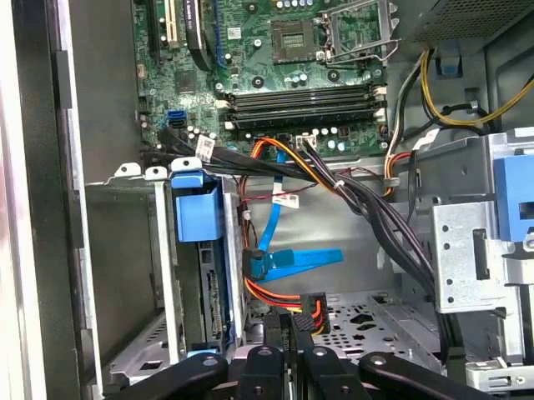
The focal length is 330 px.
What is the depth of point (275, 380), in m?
0.093
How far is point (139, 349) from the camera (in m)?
0.222
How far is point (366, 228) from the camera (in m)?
0.344
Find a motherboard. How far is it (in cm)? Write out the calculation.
Pixel: (238, 72)
Endpoints: (138, 79), (385, 79)
Size in pixels = 385 - 138 = 247 px
True size ~ 24.6 cm
Depth = focal length * true size / size in pixels = 330 * 24.6 / 247 = 32.9 cm
